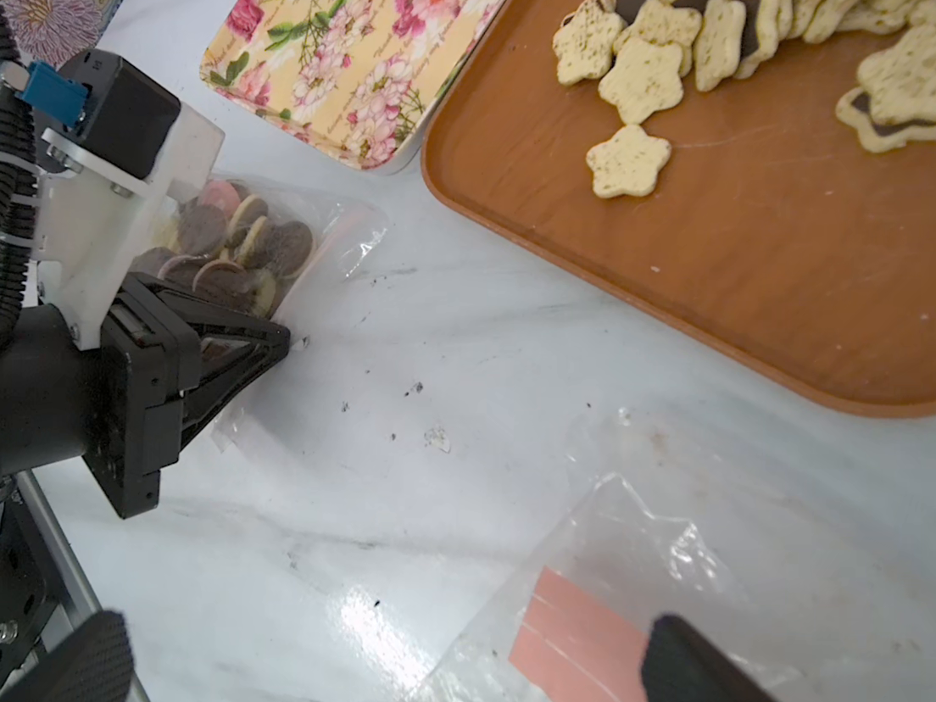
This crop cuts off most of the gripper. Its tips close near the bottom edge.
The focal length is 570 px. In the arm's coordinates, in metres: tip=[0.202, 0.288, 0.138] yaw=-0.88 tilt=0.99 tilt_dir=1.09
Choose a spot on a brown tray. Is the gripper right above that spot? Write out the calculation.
Brown tray: at (888, 281)
Going straight down, the gripper lands at: (573, 633)
Offset right in the image ≈ 0.108 m
Offset up in the image ≈ 0.095 m
Image right, in the arm's axes = (cos(yaw), sin(yaw)) = (cos(-0.88), sin(-0.88)) = (0.637, -0.771)
Image up, in the arm's axes = (-sin(yaw), cos(yaw)) = (0.771, 0.637)
Move = offset right · image right + offset up · image up = 0.108 · (0.637, -0.771) + 0.095 · (0.771, 0.637) = (0.142, -0.023) m
Target = tip + move = (0.202, 0.288) + (0.142, -0.023) = (0.344, 0.265) m
Distance to move = √(0.142² + (-0.023)²) = 0.144 m
Lined up (within 0.02 m)? 0.144 ≥ 0.02, so no
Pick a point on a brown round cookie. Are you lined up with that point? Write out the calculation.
Brown round cookie: at (255, 207)
Going straight down, the gripper lands at: (573, 633)
Offset right in the image ≈ -0.147 m
Offset up in the image ≈ 0.197 m
Image right, in the arm's axes = (cos(yaw), sin(yaw)) = (cos(-0.88), sin(-0.88)) = (0.637, -0.771)
Image up, in the arm's axes = (-sin(yaw), cos(yaw)) = (0.771, 0.637)
Move = offset right · image right + offset up · image up = -0.147 · (0.637, -0.771) + 0.197 · (0.771, 0.637) = (0.058, 0.239) m
Target = tip + move = (0.202, 0.288) + (0.058, 0.239) = (0.260, 0.527) m
Distance to move = √(0.058² + 0.239²) = 0.246 m
Lined up (within 0.02 m)? 0.246 ≥ 0.02, so no
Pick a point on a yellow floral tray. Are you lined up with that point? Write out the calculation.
Yellow floral tray: at (368, 5)
Going straight down, the gripper lands at: (573, 633)
Offset right in the image ≈ -0.082 m
Offset up in the image ≈ 0.320 m
Image right, in the arm's axes = (cos(yaw), sin(yaw)) = (cos(-0.88), sin(-0.88)) = (0.637, -0.771)
Image up, in the arm's axes = (-sin(yaw), cos(yaw)) = (0.771, 0.637)
Move = offset right · image right + offset up · image up = -0.082 · (0.637, -0.771) + 0.320 · (0.771, 0.637) = (0.194, 0.267) m
Target = tip + move = (0.202, 0.288) + (0.194, 0.267) = (0.396, 0.555) m
Distance to move = √(0.194² + 0.267²) = 0.330 m
Lined up (within 0.02 m)? 0.330 ≥ 0.02, so no
